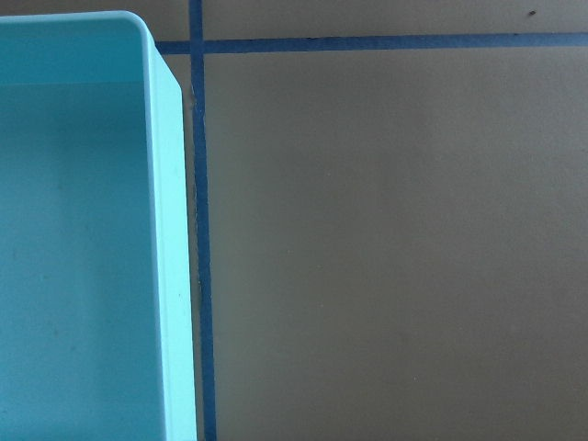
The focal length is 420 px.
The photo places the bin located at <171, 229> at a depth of 28.0 centimetres.
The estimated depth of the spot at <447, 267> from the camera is 34.5 centimetres.
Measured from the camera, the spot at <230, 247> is 34.2 centimetres away.
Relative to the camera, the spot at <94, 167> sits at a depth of 33.5 centimetres.
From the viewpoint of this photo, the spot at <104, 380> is 34.6 centimetres away.
